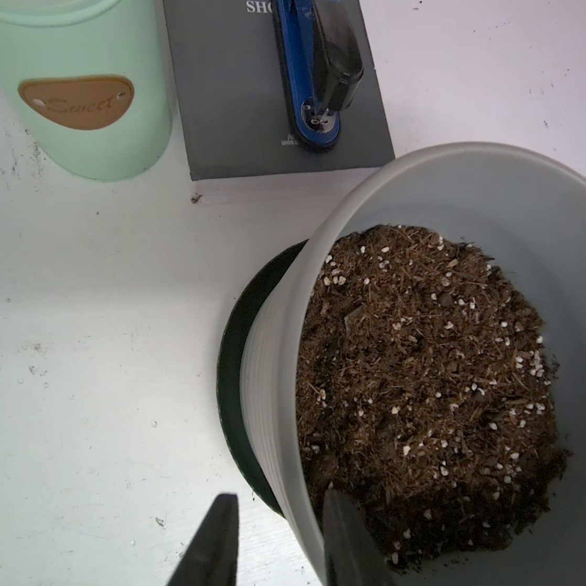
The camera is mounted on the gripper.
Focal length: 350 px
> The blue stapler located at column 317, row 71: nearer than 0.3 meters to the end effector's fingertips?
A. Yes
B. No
A
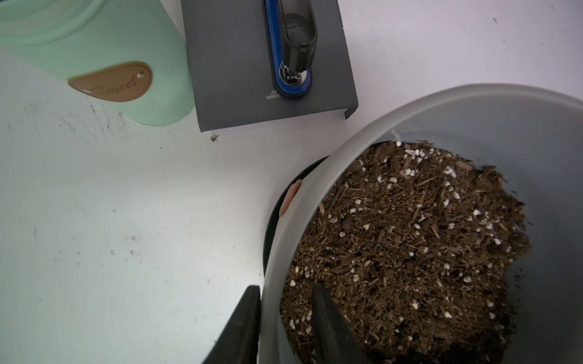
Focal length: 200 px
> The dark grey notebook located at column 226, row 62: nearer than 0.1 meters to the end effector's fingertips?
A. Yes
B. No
B
